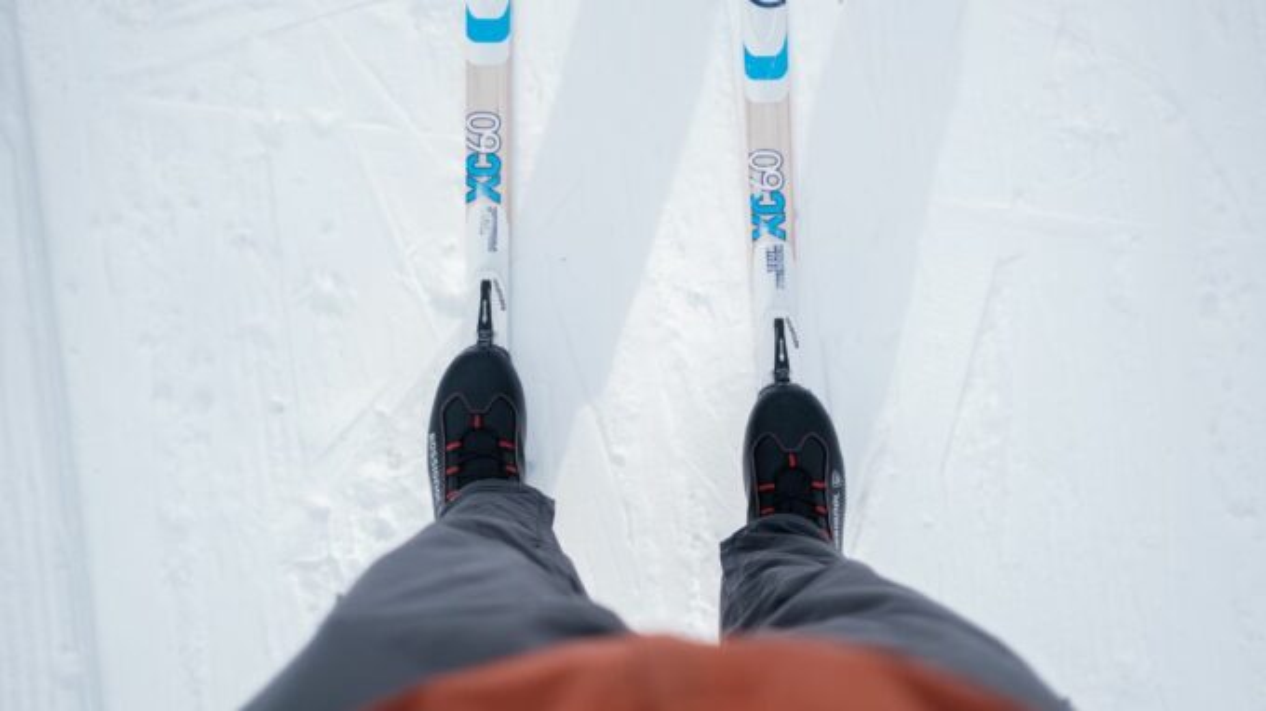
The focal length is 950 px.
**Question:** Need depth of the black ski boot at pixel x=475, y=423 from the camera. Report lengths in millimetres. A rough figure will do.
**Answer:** 1027 millimetres

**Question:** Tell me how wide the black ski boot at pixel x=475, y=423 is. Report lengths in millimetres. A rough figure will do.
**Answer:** 105 millimetres

